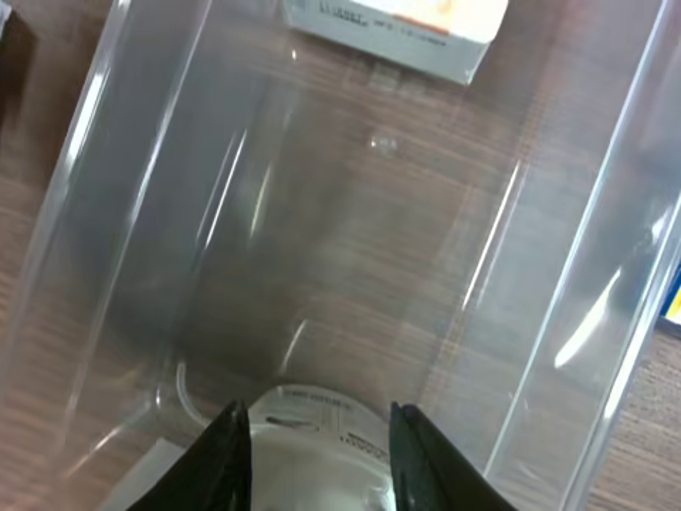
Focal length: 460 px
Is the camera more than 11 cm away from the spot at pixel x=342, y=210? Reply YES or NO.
YES
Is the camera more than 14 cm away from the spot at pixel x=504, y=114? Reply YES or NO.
YES
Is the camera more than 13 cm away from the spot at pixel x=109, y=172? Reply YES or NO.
YES
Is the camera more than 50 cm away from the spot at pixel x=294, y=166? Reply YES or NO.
NO
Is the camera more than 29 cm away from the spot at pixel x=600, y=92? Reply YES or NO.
NO
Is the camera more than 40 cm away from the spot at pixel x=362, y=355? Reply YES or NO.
NO
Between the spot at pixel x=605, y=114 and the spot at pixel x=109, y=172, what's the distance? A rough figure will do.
22 cm
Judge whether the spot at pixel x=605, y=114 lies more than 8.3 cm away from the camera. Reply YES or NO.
YES
